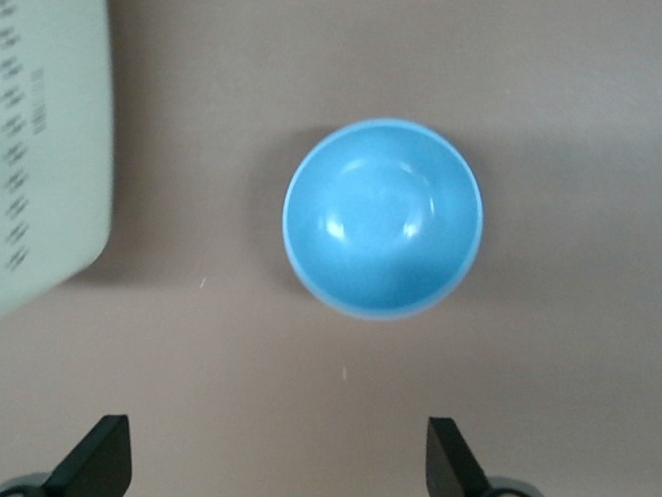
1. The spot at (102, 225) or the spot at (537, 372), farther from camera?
the spot at (537, 372)
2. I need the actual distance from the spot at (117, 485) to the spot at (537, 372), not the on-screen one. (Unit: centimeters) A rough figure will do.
approx. 37 cm
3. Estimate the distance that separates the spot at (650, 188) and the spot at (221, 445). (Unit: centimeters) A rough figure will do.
approx. 41 cm
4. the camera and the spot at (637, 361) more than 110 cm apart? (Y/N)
N
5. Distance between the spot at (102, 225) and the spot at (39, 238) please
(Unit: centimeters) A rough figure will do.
approx. 8 cm
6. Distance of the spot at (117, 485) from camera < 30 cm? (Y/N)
Y
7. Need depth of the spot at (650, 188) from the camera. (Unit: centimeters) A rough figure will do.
approx. 40 cm
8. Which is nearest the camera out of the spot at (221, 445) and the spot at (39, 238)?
the spot at (39, 238)
